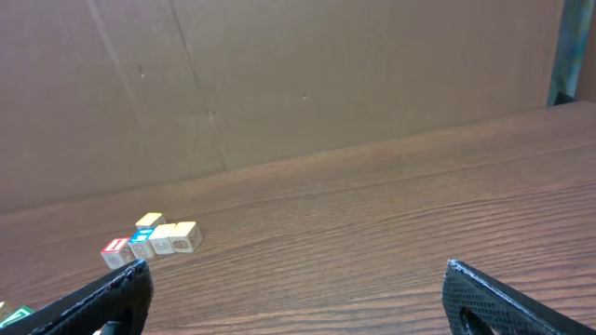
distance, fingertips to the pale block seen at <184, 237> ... 13.9 in
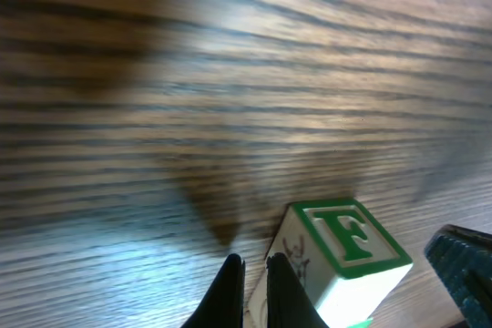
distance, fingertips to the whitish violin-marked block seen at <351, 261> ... 1.3 in
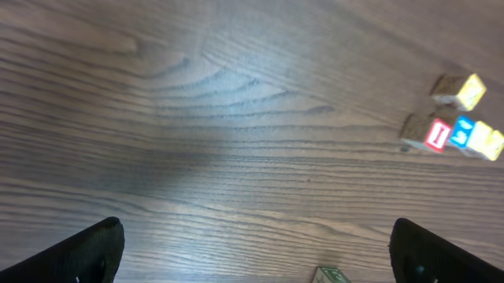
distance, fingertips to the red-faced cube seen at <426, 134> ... 9.9 in
